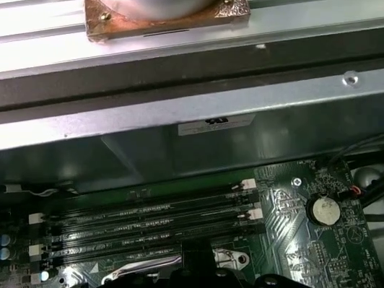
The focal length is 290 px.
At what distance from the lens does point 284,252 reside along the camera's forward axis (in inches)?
8.08

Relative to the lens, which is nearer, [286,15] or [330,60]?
[330,60]

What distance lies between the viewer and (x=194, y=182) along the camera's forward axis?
0.704 ft

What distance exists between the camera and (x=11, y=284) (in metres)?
0.191

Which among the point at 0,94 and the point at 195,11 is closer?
the point at 0,94

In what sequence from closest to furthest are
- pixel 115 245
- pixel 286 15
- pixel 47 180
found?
pixel 47 180 < pixel 115 245 < pixel 286 15

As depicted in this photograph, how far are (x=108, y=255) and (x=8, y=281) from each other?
0.070 metres

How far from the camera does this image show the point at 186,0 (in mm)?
253

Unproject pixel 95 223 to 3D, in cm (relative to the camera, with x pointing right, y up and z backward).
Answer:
(-6.9, -5.7, -20.3)

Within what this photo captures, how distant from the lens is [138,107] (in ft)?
0.233

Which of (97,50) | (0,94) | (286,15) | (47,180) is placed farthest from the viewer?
(286,15)

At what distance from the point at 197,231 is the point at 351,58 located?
0.158 m

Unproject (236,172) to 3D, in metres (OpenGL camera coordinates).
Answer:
(0.032, -0.020, -0.209)

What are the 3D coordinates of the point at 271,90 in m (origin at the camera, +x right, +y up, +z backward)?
(0.020, 0.014, -0.074)

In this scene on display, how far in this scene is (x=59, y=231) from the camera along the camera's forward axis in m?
0.198

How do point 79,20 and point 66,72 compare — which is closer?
point 66,72

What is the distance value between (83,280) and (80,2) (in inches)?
10.08

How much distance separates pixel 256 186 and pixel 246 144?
0.059 metres

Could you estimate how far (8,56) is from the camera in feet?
0.855

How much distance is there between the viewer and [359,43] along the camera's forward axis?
0.254 ft

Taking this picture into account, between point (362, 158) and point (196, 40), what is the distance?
0.179 m

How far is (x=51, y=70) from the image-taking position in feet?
0.848

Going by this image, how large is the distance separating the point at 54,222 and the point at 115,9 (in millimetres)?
196
